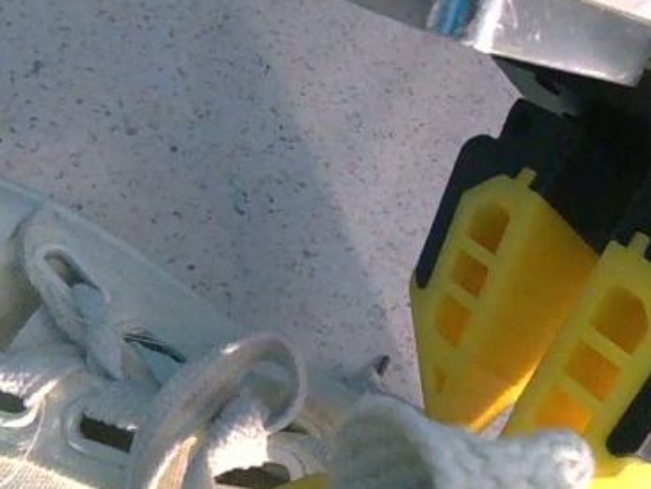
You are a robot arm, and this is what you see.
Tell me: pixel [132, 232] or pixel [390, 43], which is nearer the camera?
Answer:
Pixel [132, 232].
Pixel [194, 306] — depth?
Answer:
Approx. 19.0 centimeters.
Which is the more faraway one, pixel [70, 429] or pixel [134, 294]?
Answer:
Pixel [134, 294].
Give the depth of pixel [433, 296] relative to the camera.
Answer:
Approx. 15.9 centimeters.
